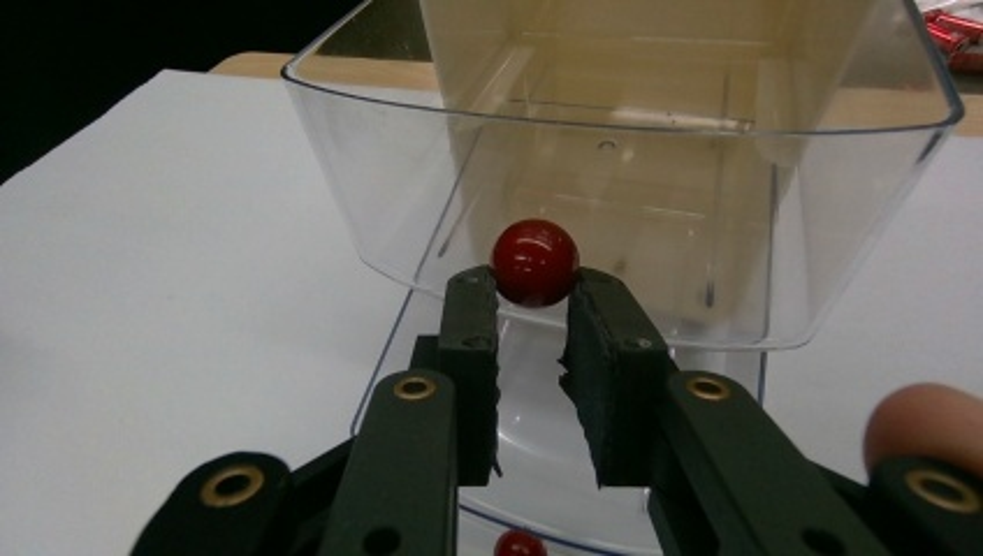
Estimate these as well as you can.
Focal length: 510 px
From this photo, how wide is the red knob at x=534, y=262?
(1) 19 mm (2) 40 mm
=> (1)
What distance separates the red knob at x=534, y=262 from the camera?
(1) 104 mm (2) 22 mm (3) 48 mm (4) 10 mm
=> (1)
